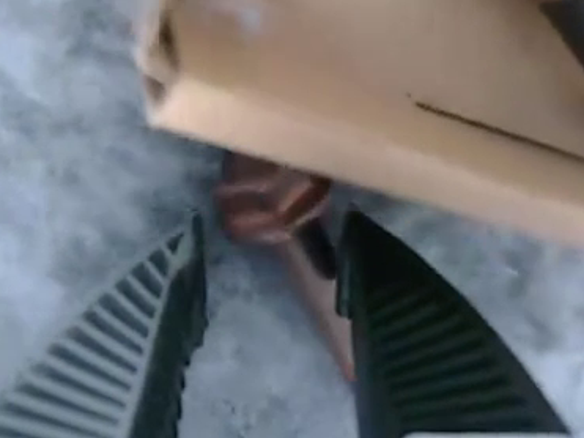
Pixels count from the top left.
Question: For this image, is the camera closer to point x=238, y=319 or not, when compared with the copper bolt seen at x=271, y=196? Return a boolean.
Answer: False

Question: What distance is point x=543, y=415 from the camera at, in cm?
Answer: 8.4 centimetres.

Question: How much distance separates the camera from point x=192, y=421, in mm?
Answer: 144 millimetres.

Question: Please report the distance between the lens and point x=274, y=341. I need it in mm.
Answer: 141 millimetres.

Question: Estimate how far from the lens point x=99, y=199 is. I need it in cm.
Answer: 12.5 centimetres.

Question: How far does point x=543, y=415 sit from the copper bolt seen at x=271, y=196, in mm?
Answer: 53 millimetres.

